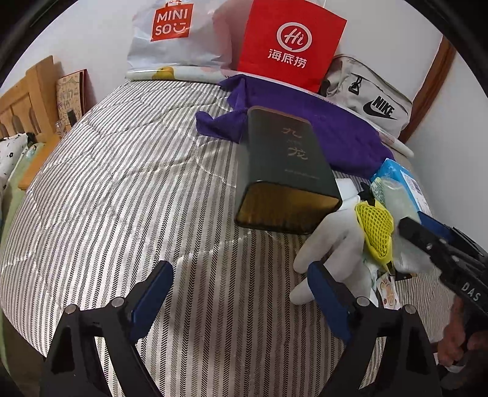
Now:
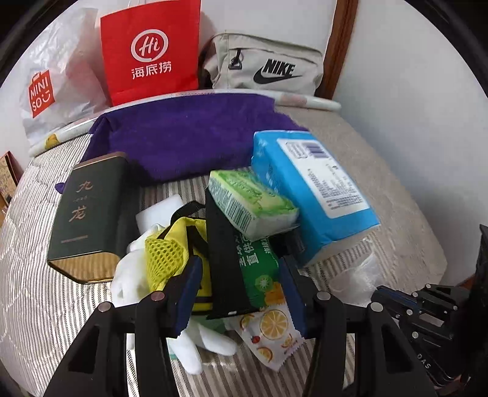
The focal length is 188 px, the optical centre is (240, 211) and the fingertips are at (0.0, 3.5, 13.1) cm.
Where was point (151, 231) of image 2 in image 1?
[356, 200]
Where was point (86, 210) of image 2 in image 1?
[307, 155]
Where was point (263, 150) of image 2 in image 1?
[392, 174]
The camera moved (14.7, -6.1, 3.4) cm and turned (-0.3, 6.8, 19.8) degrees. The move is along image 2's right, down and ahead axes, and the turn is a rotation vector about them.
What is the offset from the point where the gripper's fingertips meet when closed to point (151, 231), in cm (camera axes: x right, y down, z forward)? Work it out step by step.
Match in image 1: (356, 200)
Lens distortion: too large to triangulate
Estimated depth ≈ 12.8 cm
Right of the camera ≈ -6.7 cm
Down from the camera ≈ 1.5 cm
Offset = (right, down, depth) - fingertips = (-6.7, 1.5, 12.8) - (0.0, 3.5, 13.1) = (-6.7, -2.0, -0.3) cm
Between the fingers? no
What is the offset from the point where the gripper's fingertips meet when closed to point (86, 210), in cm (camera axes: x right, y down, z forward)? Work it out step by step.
Match in image 1: (307, 155)
Lens distortion: too large to triangulate
Estimated depth ≈ 11.8 cm
Right of the camera ≈ -13.0 cm
Down from the camera ≈ -0.1 cm
Offset = (right, down, depth) - fingertips = (-13.0, -0.1, 11.8) - (0.0, 3.5, 13.1) = (-13.0, -3.6, -1.3) cm
Between the fingers? no
